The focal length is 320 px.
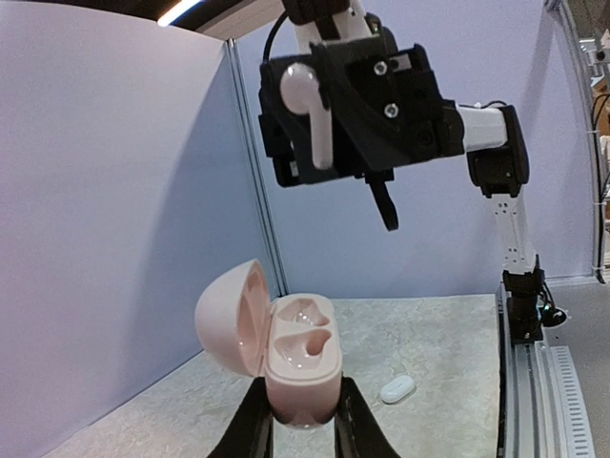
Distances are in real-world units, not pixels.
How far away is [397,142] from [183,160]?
812mm

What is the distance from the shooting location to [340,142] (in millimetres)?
156

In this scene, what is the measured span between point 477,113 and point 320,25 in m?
0.29

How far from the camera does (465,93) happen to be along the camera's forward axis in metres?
0.72

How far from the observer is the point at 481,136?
357 millimetres

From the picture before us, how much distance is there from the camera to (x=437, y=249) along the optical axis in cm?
86.0

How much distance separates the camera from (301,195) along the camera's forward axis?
1046 mm

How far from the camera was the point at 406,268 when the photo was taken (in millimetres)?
919

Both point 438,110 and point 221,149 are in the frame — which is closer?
point 438,110

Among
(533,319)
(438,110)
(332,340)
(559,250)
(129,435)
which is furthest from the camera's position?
(559,250)

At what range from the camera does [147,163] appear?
739 millimetres

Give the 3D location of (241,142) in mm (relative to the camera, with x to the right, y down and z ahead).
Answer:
(-204, -276, 1059)

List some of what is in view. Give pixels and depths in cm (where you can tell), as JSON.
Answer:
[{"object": "pale-pink stemmed earbud", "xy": [308, 105]}, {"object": "open pale-pink clamshell charging case", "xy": [301, 355], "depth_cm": 7.8}]

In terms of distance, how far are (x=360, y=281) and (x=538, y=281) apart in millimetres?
564

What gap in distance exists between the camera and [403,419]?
42.7cm

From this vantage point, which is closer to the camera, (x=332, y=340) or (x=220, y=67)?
(x=332, y=340)

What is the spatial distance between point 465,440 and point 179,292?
2.342 ft

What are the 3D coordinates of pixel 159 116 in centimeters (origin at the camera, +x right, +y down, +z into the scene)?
(-37.8, -28.6, 77.4)
